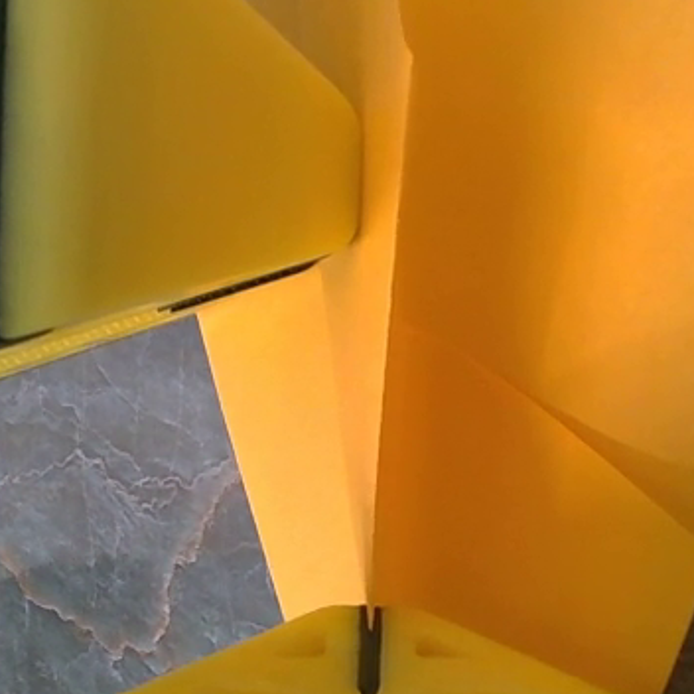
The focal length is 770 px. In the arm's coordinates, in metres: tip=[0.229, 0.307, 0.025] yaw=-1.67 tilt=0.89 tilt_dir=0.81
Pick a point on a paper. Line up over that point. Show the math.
Paper: pixel (641, 60)
Where the gripper would land: (431, 626)
Gap right in the picture ~ 0.031 m
Gap up in the picture ~ 0.065 m
Picture right, in the arm's axes = (cos(yaw), sin(yaw)) = (cos(-1.67), sin(-1.67)) = (-0.099, -0.995)
Picture up, in the arm's axes = (-sin(yaw), cos(yaw)) = (0.995, -0.099)
Move = gap right * picture right + gap up * picture up = 0.031 * (-0.099, -0.995) + 0.065 * (0.995, -0.099) = (0.062, -0.037) m
Goal = tip + move = (0.229, 0.307) + (0.062, -0.037) = (0.291, 0.270) m
Distance to move = sqrt(0.062**2 + (-0.037)**2) = 0.072 m
Lined up already (within 0.02 m)? 0.072 >= 0.02, so no
